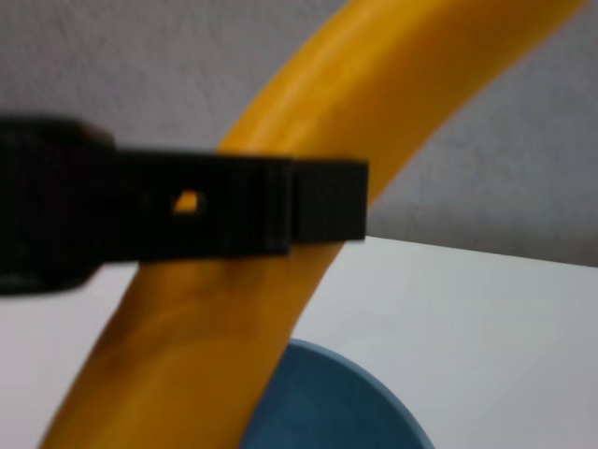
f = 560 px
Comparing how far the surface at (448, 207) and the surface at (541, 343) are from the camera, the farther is the surface at (448, 207).
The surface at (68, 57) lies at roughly 76.8 centimeters from the camera.
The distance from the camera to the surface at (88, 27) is 72.2 centimeters.
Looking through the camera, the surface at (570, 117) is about 49.1 centimeters away.
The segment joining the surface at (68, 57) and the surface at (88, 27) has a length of 6.8 centimeters.
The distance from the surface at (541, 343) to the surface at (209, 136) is 45.8 centimeters.
